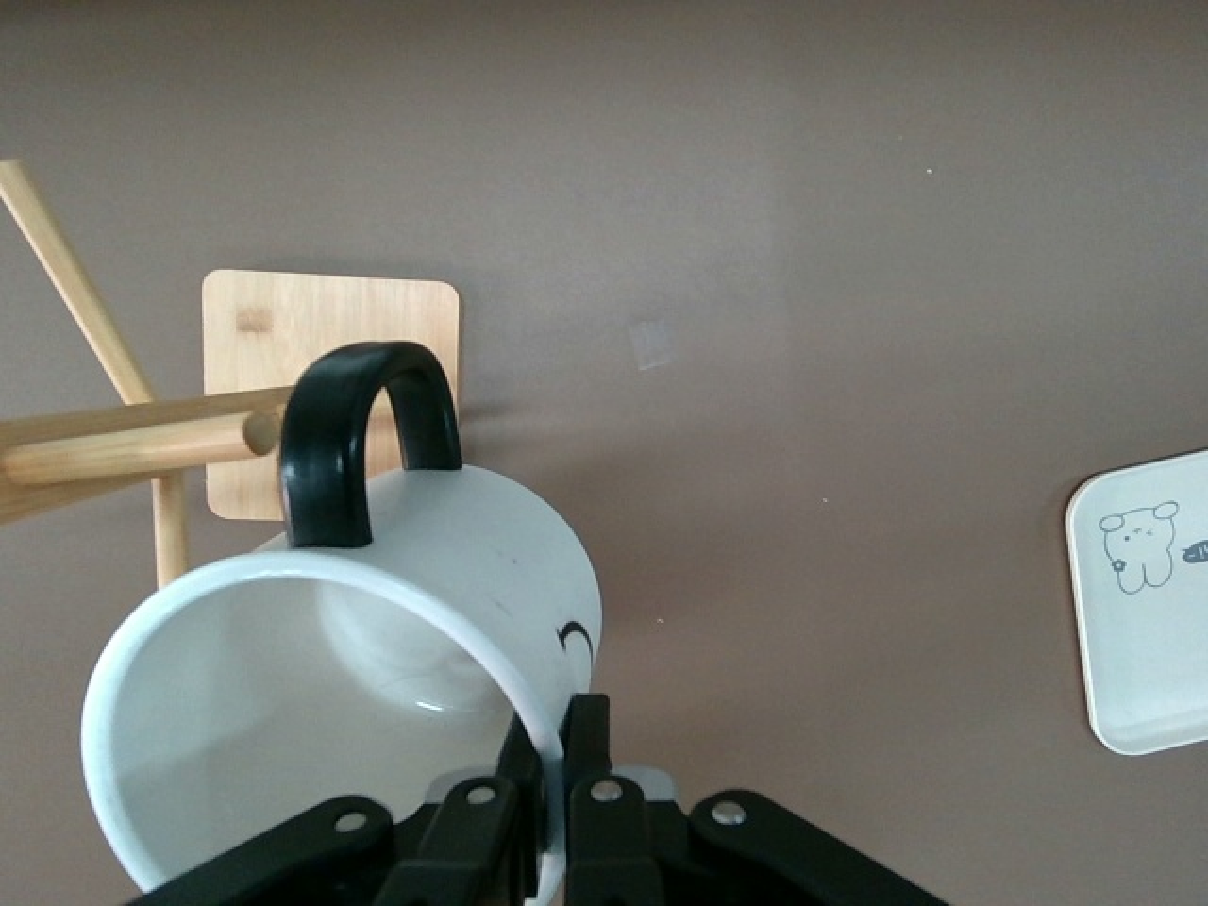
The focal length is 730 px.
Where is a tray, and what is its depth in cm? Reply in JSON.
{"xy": [1135, 520], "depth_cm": 52.6}
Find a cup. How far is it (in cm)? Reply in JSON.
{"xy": [363, 655], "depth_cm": 21.4}
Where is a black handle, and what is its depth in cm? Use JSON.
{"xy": [325, 425], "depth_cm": 13.3}
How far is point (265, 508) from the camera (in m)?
0.48
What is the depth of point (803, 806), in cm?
54.0
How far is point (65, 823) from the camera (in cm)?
50.6
